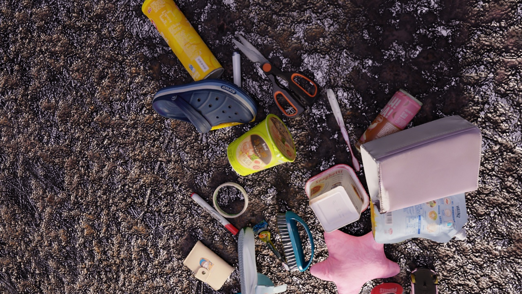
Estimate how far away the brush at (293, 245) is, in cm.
85.1
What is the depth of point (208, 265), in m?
0.929
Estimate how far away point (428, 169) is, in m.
0.666
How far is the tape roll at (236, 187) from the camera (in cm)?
89.6
